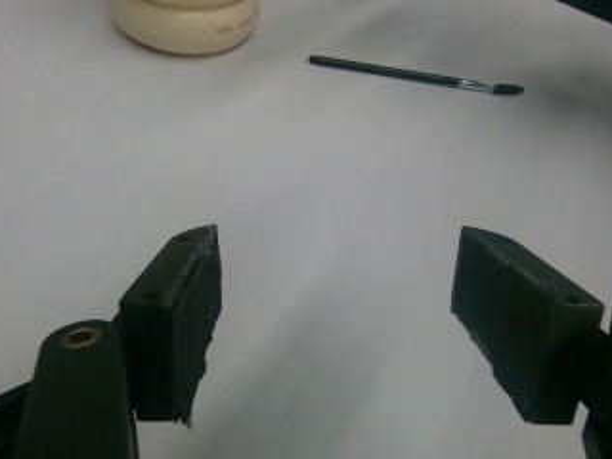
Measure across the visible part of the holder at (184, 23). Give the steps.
True size ≈ 9.0 cm
Opposite edges: (117, 27), (255, 27)
Size in pixels = 255 − 117 = 138 px
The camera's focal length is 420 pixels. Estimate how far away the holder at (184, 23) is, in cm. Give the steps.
Depth = focal length × true size / size in pixels = 420 × 9.0 / 138 = 27.4 cm
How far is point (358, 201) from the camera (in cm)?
22.8
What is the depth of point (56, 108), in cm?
23.2
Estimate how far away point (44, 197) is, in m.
0.196
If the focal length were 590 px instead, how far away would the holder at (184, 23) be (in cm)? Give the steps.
Depth = focal length × true size / size in pixels = 590 × 9.0 / 138 = 38.5 cm
